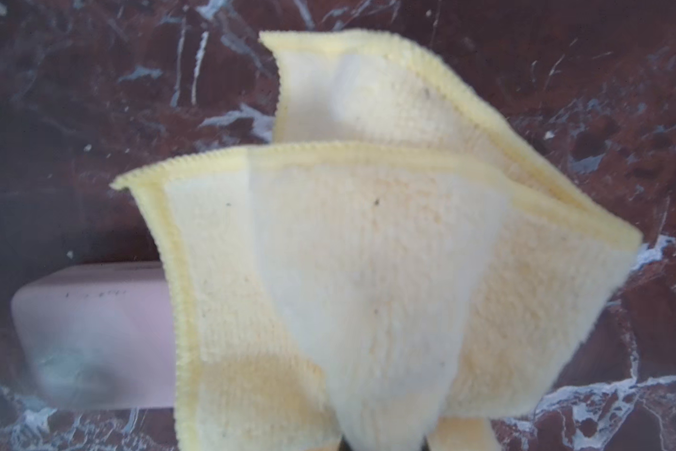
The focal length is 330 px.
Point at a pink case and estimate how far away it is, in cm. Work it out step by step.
Location: (91, 315)
Edges: (89, 264), (97, 408)
Span in pixels = √((97 - 89)² + (408 - 264)²) = 144 px
True span ≈ 7.1 cm
Depth = focal length × true span / span in pixels = 330 × 7.1 / 144 = 16.3 cm
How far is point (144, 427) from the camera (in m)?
0.211
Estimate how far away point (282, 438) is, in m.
0.081
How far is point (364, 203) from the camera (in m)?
0.070
